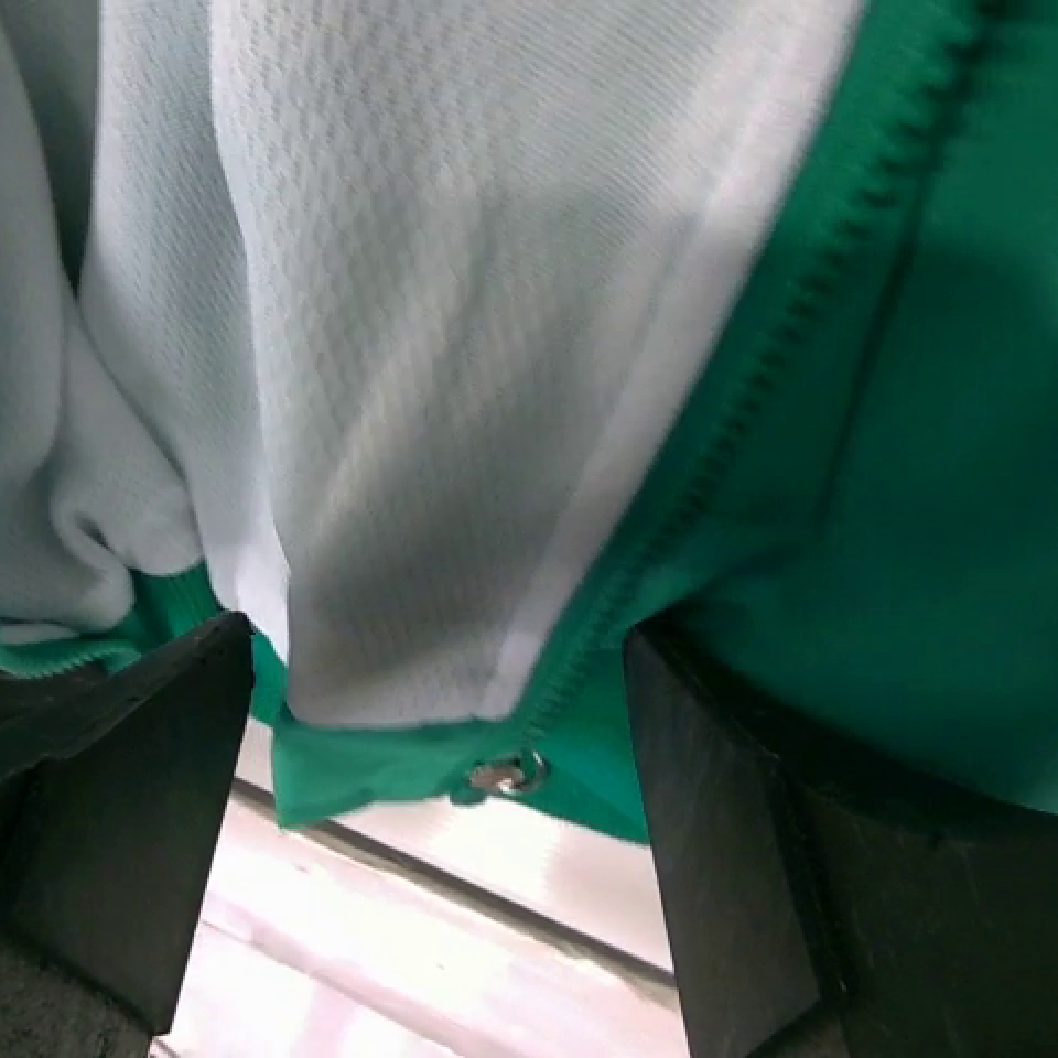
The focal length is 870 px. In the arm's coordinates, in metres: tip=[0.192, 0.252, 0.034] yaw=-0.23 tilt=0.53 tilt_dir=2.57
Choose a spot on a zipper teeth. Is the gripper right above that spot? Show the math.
Zipper teeth: at (931, 89)
Where the gripper would land: (435, 633)
Gap right in the image ≈ 0.051 m
Gap up in the image ≈ 0.091 m
Image right, in the arm's axes = (cos(yaw), sin(yaw)) = (cos(-0.23), sin(-0.23)) = (0.974, -0.228)
Image up, in the arm's axes = (-sin(yaw), cos(yaw)) = (0.228, 0.974)
Move = gap right * image right + gap up * image up = 0.051 * (0.974, -0.228) + 0.091 * (0.228, 0.974) = (0.070, 0.077) m
New position = tip + move = (0.192, 0.252) + (0.070, 0.077) = (0.262, 0.329) m
Distance to move = sqrt(0.070^2 + 0.077^2) = 0.104 m
Lined up (within 0.02 m)? 0.104 >= 0.02, so no
